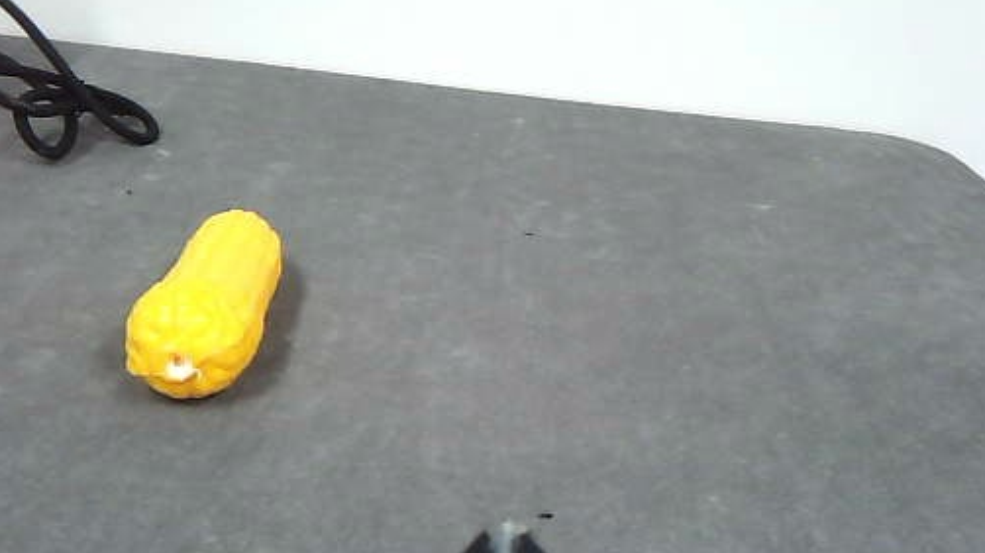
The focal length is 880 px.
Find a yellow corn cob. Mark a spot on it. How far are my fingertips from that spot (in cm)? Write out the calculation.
Where the fingertips would meet: pixel (509, 551), depth ≈ 13.4 cm
Yellow corn cob: pixel (195, 326), depth ≈ 32.1 cm
Forward = object depth - fingertip depth = 32.1 - 13.4 = 18.7 cm
Right of the fingertips ≈ -11.4 cm
Down from the fingertips ≈ -4.6 cm
Total distance = √(forward² + right² + down²) = √(18.7² + (-11.4)² + (-4.6)²) = 22.4 cm
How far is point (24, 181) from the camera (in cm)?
48.0
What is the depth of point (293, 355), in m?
0.375
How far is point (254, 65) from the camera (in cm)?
71.5
